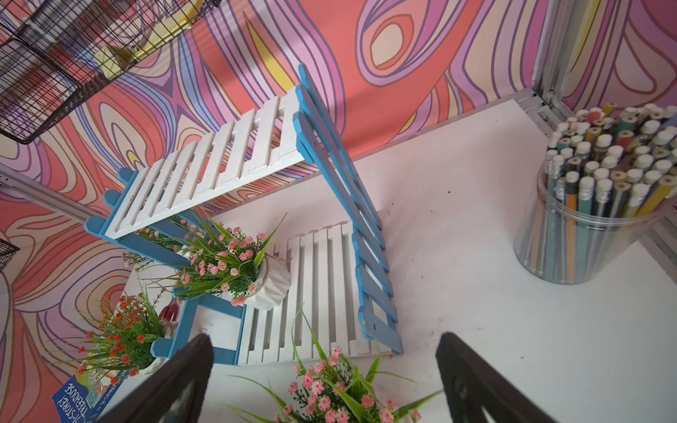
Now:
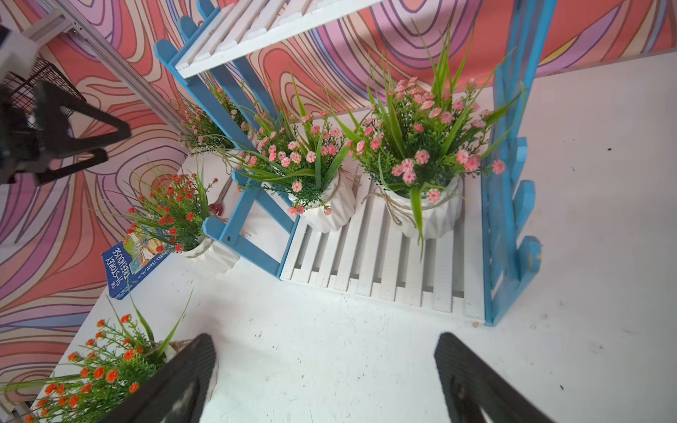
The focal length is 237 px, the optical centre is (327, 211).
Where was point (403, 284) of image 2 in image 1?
[334, 339]
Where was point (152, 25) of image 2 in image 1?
[80, 159]
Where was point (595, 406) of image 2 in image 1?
hidden
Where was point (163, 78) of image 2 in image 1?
[99, 200]
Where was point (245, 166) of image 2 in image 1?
[182, 284]
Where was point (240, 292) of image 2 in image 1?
hidden
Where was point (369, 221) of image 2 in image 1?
[302, 288]
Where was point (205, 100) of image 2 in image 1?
[136, 245]
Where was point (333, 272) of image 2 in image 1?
[281, 344]
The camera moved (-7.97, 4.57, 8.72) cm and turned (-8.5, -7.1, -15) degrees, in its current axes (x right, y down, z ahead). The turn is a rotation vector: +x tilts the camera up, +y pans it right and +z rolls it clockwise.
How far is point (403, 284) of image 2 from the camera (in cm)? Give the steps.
Match in image 1: (334, 339)
Lens distortion: small, but non-square pixels can throw off triangulation
Depth ≈ 30.5 cm
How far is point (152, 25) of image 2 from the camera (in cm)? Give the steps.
Match in image 1: (80, 159)
Lens distortion: small, but non-square pixels can throw off triangulation
Depth ≈ 56.5 cm
